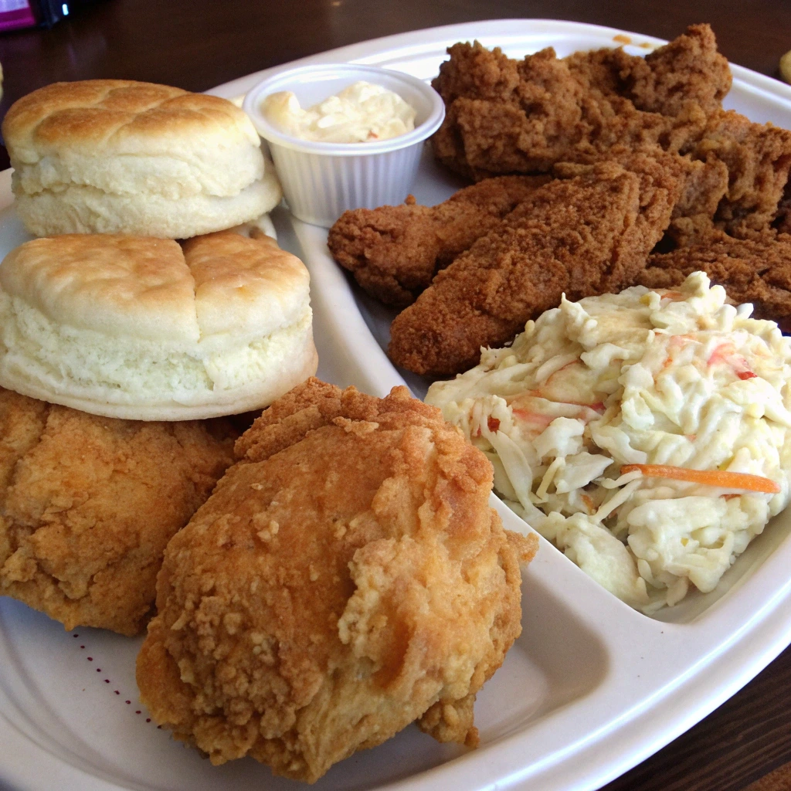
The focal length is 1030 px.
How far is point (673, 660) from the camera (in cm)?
23.1
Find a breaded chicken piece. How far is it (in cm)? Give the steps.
Position in the image: (333, 588)
Opposite edges: (197, 746), (463, 439)
Apparent size = √((463 - 197)² + (746 - 439)²) = 406 px
Real size ≈ 8.5 cm
Distance = focal length × real size / apparent size = 1030 × 8.5 / 406 = 21.6 cm
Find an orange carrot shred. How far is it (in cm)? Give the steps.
Position in the image: (706, 476)
Opposite edges: (621, 467), (779, 487)
Apparent size = √((779 - 621)² + (487 - 467)²) = 159 px
Real size ≈ 4.0 cm
Distance = focal length × real size / apparent size = 1030 × 4.0 / 159 = 25.9 cm
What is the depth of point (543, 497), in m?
0.273
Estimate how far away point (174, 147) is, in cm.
29.2
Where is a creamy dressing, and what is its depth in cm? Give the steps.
Position in the image: (341, 114)
Opposite edges: (264, 114), (415, 114)
Apparent size = 415 - 264 = 151 px
Real size ≈ 5.4 cm
Distance = focal length × real size / apparent size = 1030 × 5.4 / 151 = 36.8 cm
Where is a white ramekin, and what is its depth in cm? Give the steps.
Position in the image: (344, 163)
Opposite edges: (269, 151), (437, 128)
Apparent size = √((437 - 269)² + (151 - 128)²) = 170 px
Real size ≈ 6.1 cm
Distance = focal length × real size / apparent size = 1030 × 6.1 / 170 = 37.0 cm
